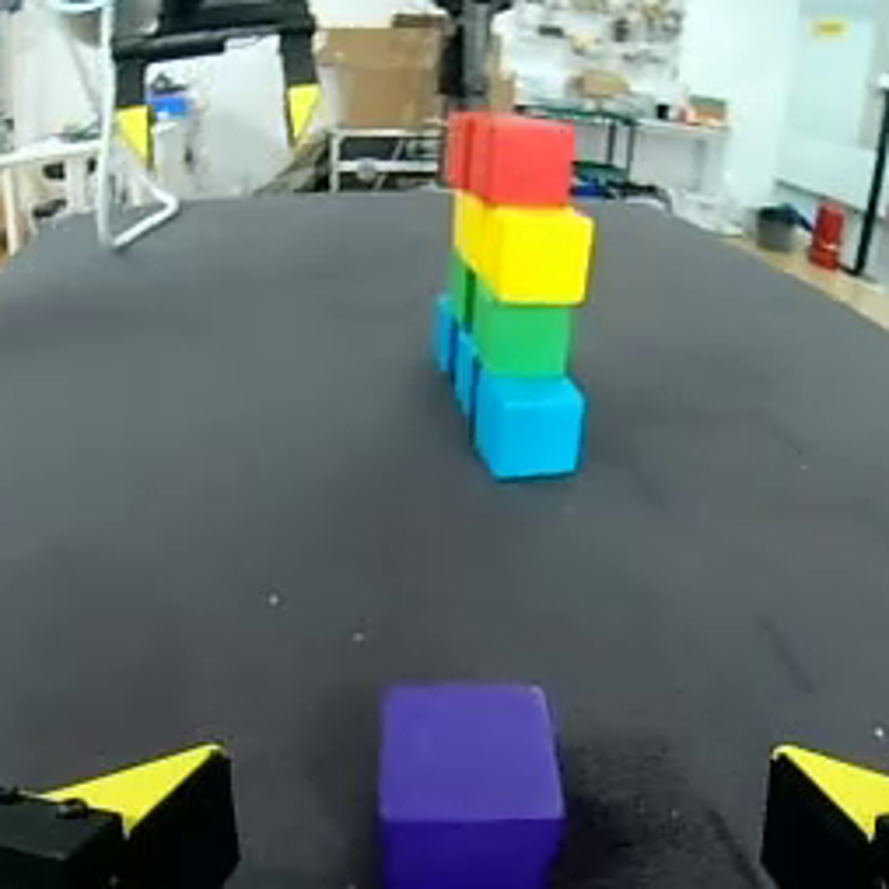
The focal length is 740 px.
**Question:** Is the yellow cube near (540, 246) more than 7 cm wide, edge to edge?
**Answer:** No

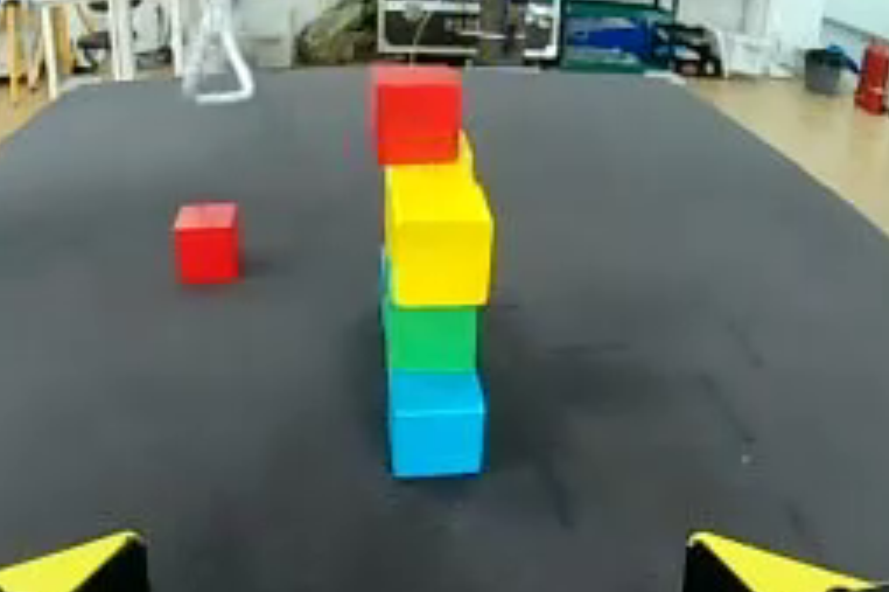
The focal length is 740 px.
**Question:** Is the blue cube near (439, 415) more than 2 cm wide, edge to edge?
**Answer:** Yes

